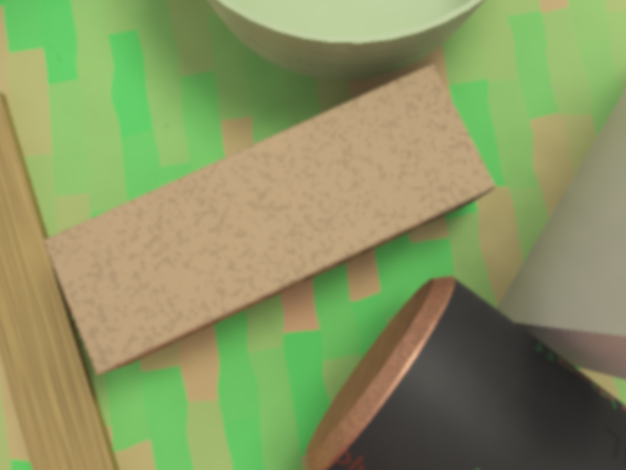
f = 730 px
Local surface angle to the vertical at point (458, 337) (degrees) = 55°
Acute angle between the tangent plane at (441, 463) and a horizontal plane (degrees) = 12°
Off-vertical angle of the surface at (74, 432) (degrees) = 90°
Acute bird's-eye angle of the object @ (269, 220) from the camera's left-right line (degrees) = 25°
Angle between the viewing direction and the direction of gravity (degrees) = 5°
